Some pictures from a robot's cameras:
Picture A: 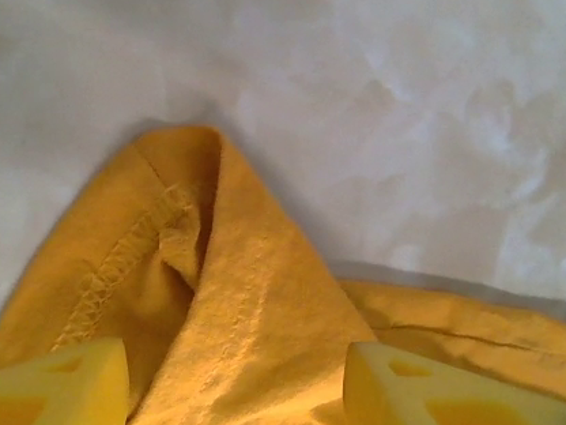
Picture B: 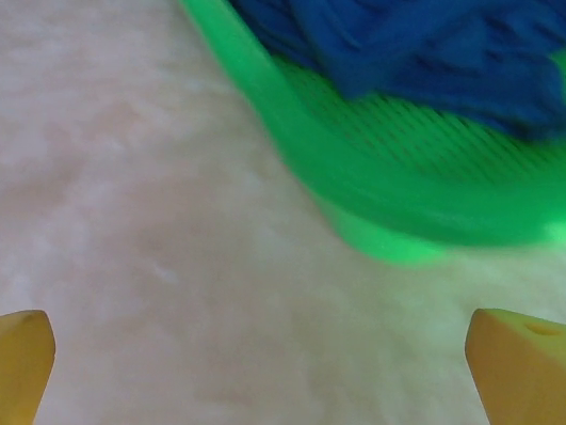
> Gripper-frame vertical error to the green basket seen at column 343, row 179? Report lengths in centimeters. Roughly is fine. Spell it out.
Two centimetres up.
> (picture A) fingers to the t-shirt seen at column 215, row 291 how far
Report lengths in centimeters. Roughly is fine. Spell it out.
Three centimetres.
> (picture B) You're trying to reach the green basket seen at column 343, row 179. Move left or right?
Right.
